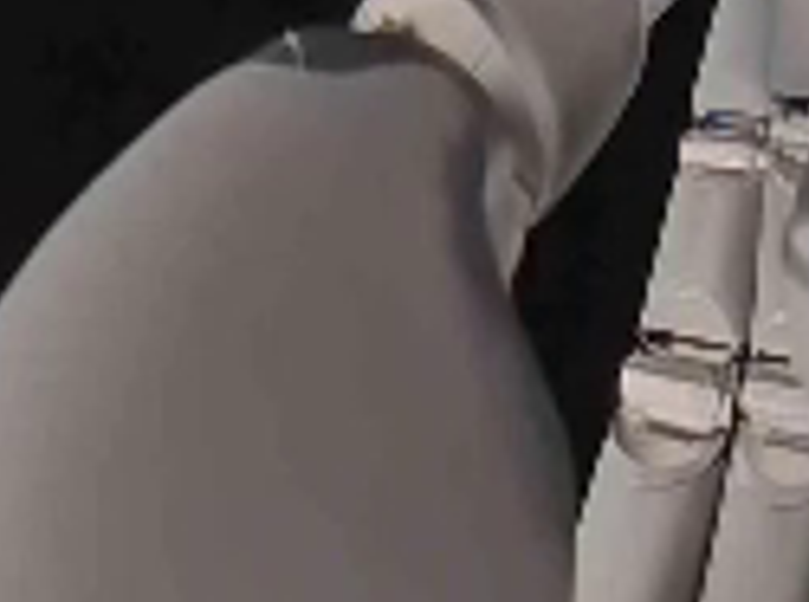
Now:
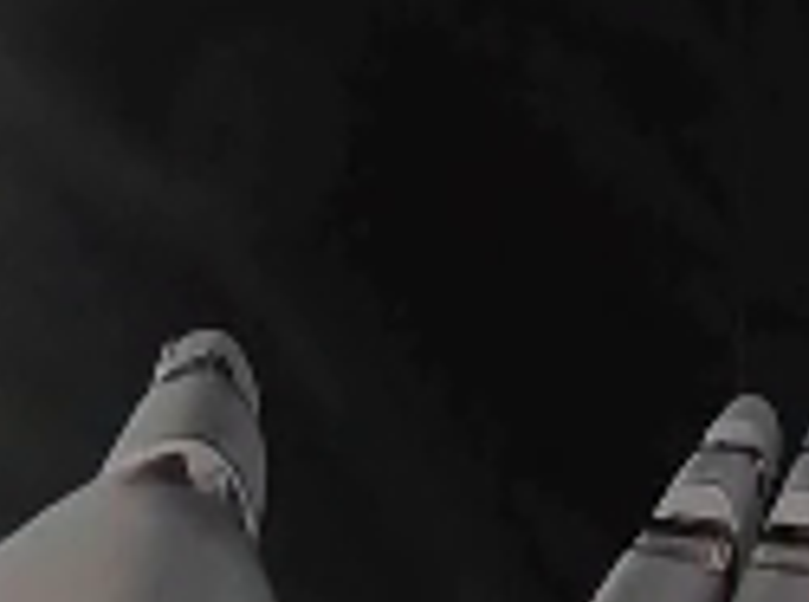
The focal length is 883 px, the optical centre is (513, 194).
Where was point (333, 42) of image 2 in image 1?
[104, 34]
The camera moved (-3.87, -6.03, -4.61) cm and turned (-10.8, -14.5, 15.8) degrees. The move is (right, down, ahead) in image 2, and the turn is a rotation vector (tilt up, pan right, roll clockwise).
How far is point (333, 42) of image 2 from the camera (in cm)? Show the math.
Match in image 1: (104, 34)
Lens distortion: too large to triangulate
Depth ≈ 79.8 cm
